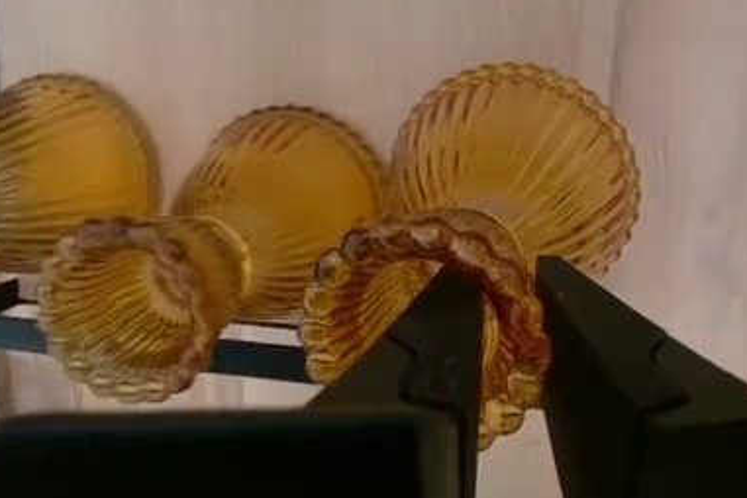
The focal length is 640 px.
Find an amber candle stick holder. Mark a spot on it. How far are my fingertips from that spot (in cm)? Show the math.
Where the fingertips would meet: at (509, 291), depth ≈ 11.0 cm
Amber candle stick holder: at (151, 281), depth ≈ 13.0 cm
Ahead = object depth - fingertip depth = 13.0 - 11.0 = 2.0 cm
Right of the fingertips ≈ -7.2 cm
Down from the fingertips ≈ 0.2 cm
Distance = sqrt(ahead^2 + right^2 + down^2) = sqrt(2.0^2 + (-7.2)^2 + 0.2^2) = 7.5 cm
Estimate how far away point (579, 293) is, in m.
0.09
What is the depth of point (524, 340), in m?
0.09
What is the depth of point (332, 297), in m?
0.10
